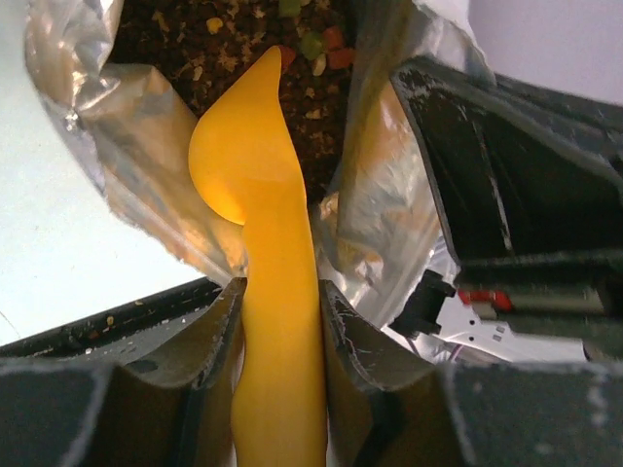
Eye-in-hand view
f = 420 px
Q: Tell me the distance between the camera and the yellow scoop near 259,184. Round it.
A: 6 inches.
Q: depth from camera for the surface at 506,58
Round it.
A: I'd estimate 28 inches.
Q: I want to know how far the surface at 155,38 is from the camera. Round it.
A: 9 inches, roughly.
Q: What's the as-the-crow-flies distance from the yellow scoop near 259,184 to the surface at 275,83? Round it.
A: That's roughly 2 inches.
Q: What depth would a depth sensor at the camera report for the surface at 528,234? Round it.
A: That's 6 inches.
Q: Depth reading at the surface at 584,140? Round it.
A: Close to 5 inches.
